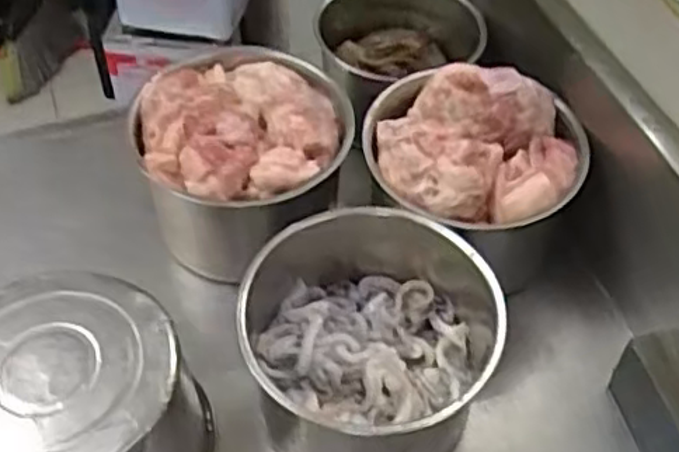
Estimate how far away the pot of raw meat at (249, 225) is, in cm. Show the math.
Edges: (235, 46), (235, 284)
Real size ≈ 20.2 cm
Size in pixels = 284 - 46 = 238 px
Focal length ≈ 820 px
Distance from the camera = focal length * real size / size in pixels = 820 * 20.2 / 238 = 69.6 cm
